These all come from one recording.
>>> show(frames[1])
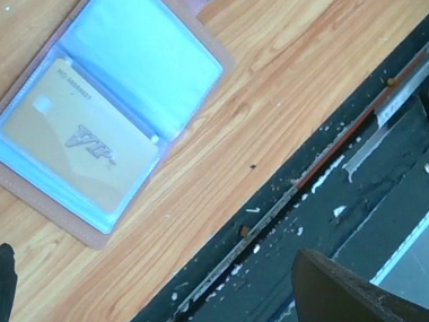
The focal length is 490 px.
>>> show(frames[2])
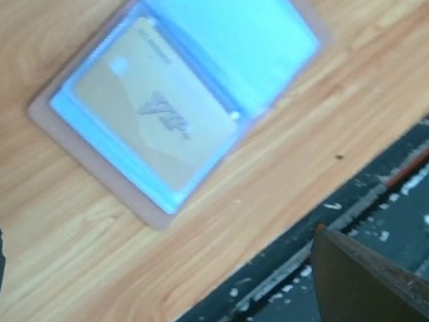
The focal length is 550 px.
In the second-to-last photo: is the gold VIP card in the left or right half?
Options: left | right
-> left
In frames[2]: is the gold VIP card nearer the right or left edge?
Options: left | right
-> left
